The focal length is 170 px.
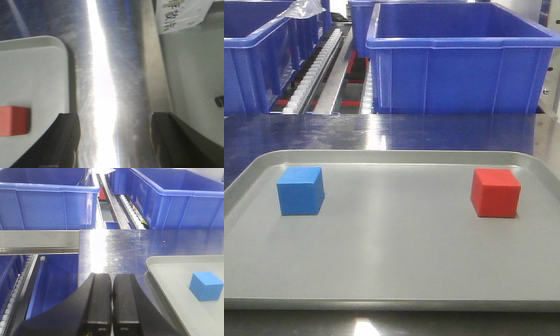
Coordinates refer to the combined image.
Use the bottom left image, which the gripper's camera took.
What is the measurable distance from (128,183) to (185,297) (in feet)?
2.664

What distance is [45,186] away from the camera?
50.0cm

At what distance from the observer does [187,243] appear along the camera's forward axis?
20.85 inches

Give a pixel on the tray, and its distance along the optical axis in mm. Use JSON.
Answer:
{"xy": [168, 273], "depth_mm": 369}

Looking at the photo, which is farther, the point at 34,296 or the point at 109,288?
the point at 34,296

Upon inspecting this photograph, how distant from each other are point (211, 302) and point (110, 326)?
29.4 centimetres

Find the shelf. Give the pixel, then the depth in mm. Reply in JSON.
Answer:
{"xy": [39, 239], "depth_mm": 598}

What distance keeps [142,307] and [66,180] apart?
0.890 m

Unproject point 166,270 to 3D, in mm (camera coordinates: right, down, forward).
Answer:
(127, 57, 382)

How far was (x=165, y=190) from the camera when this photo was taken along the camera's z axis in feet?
1.837

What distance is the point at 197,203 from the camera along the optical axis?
23.54 inches

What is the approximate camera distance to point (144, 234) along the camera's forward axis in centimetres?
57.7

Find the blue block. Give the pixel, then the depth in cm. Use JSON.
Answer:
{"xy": [206, 286], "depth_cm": 28.0}

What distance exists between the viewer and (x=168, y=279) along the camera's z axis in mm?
351

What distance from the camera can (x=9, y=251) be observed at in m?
0.611

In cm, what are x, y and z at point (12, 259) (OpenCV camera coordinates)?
(-56.4, 9.2, 101.7)

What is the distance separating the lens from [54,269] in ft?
3.931

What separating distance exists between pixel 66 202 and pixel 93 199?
0.082 metres

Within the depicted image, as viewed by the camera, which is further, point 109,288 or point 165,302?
point 165,302

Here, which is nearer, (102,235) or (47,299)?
(102,235)
